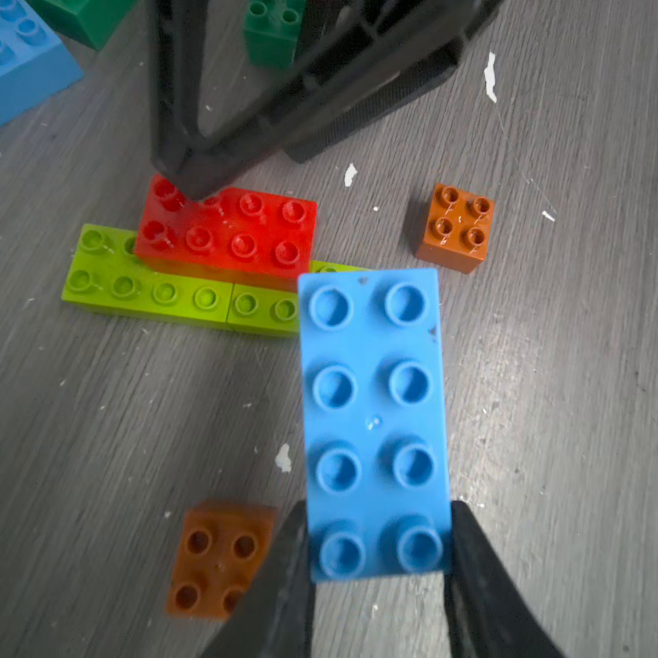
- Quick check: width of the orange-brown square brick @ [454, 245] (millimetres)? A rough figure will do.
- 31 mm
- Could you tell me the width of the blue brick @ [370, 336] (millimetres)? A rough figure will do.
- 30 mm
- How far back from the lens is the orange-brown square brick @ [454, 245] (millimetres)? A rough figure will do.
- 179 mm
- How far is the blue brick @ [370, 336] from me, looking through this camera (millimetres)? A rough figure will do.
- 78 mm
